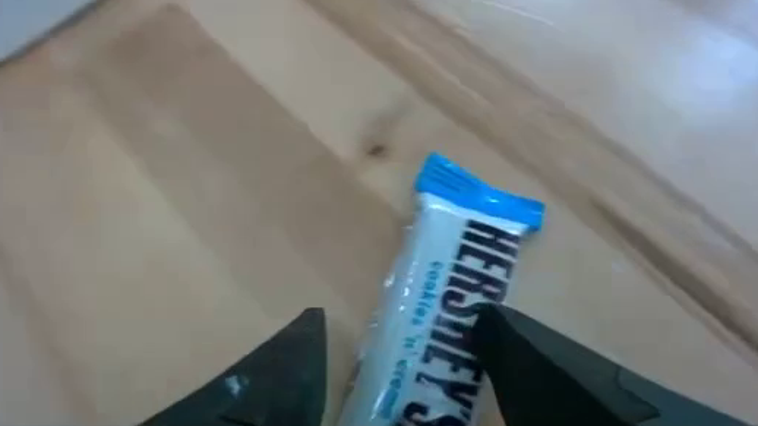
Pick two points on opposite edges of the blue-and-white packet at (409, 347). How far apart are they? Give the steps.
Real span: about 2.7 cm
Edge pixels: (369, 334), (482, 371)
Apparent span = sqrt((482 - 369)^2 + (371 - 334)^2) = 119 px
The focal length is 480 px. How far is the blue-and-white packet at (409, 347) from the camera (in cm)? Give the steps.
Distance from the camera = focal length * real span / apparent span = 480 * 2.7 / 119 = 10.9 cm
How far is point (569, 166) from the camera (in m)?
0.129
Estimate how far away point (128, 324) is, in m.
0.125
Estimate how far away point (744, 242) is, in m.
0.118
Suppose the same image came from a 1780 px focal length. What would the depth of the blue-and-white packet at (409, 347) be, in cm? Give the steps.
Distance from the camera = focal length * real span / apparent span = 1780 * 2.7 / 119 = 40.4 cm
